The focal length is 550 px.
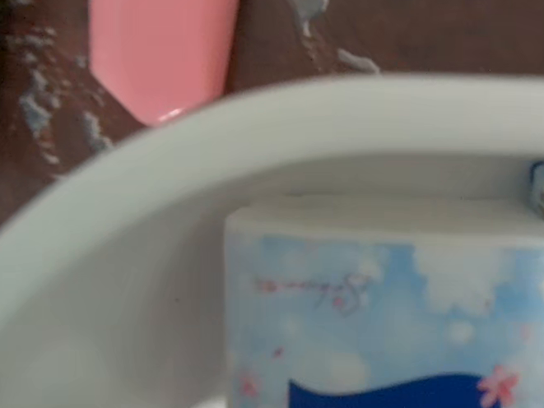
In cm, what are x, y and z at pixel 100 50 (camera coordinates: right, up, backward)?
(-2.9, 2.6, -10.5)

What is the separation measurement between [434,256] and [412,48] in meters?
0.045

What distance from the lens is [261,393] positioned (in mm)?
84

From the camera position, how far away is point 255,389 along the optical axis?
0.277 ft

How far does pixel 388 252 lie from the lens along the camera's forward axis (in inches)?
3.06

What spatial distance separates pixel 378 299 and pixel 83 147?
0.221 ft

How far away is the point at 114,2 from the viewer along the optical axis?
102mm

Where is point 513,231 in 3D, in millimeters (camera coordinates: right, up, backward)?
(36, -4, -76)

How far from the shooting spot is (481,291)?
0.250ft

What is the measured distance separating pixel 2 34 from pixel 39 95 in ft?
0.039

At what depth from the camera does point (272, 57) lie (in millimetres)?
108

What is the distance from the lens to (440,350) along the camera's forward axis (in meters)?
0.079

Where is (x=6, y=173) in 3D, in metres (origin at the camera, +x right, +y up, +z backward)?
(-0.049, 0.006, -0.120)

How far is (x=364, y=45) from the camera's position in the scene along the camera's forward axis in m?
0.105

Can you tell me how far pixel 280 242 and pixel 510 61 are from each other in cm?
5.9

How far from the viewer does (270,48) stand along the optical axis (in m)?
0.107
